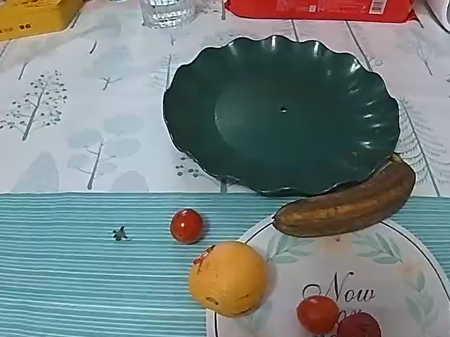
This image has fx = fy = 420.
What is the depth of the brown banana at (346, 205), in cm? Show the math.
True size ≈ 3.7 cm
Endpoints: (339, 189), (358, 230)
Size in the image = √((358 − 339)² + (230 − 189)²) = 45 px
Distance = focal length × true size ÷ size in the image = 420 × 3.7 ÷ 45 = 34.5 cm
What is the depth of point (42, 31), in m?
0.540
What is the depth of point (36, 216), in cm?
35.6
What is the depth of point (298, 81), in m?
0.450
